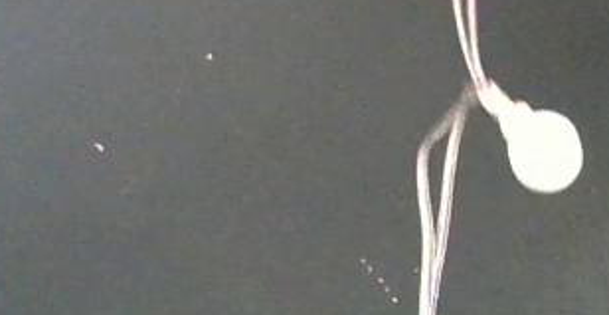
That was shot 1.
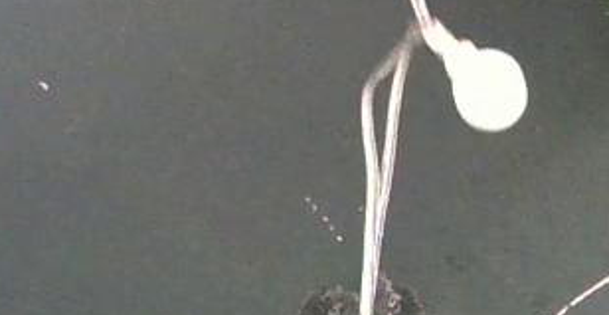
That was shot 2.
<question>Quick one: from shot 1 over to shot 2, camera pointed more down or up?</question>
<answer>down</answer>
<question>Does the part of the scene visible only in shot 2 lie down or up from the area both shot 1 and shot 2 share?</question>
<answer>down</answer>
